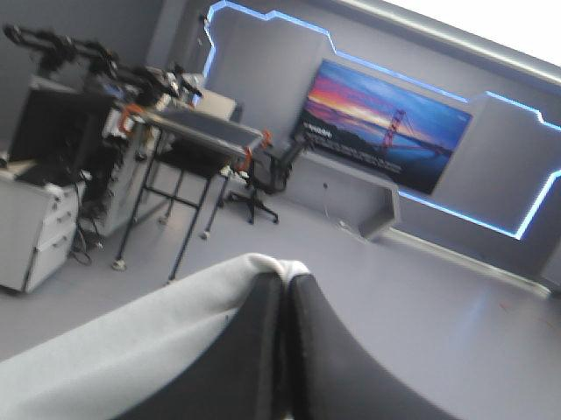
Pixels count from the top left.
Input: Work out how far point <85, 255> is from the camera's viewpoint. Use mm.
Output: 2590 mm
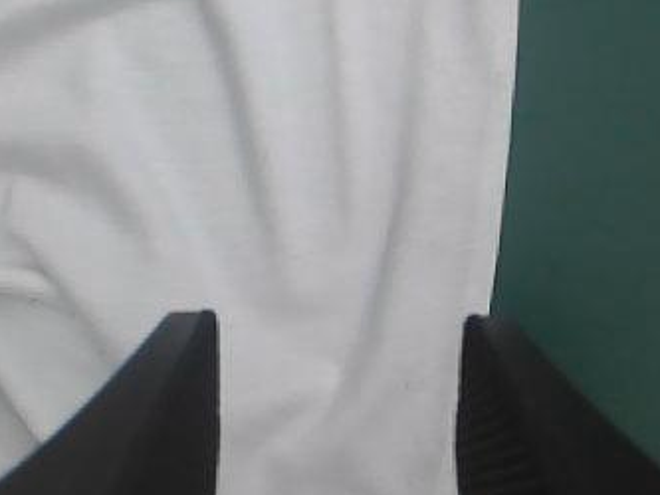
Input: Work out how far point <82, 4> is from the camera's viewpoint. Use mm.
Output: 376 mm
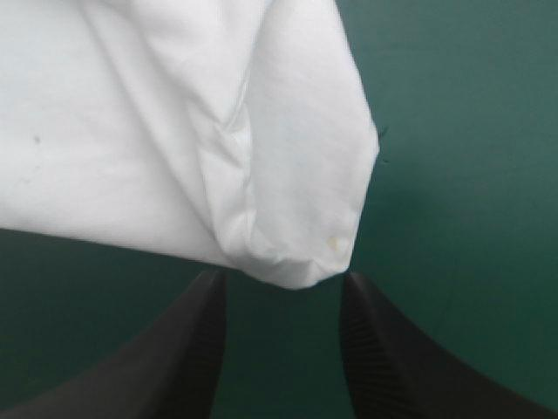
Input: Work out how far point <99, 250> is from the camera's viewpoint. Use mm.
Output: 180 mm
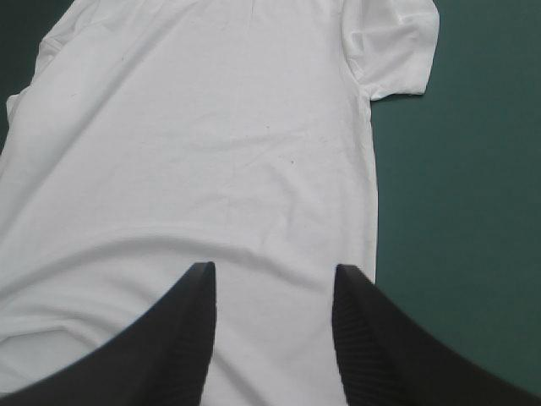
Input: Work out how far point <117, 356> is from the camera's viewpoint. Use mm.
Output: 73 mm
